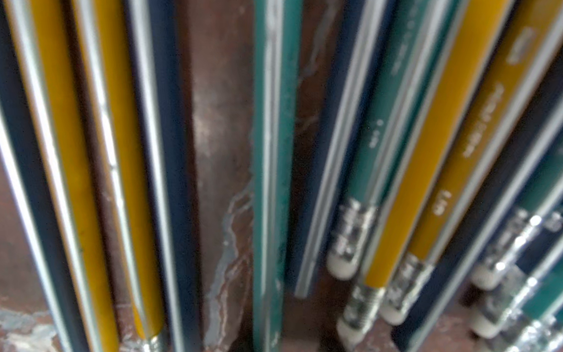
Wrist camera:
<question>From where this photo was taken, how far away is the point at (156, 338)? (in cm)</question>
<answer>9.0 cm.</answer>
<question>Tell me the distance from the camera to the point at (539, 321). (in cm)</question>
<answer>7.4 cm.</answer>
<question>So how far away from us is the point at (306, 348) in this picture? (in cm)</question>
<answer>9.8 cm.</answer>
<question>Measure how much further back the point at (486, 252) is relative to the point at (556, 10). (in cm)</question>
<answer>2.3 cm.</answer>
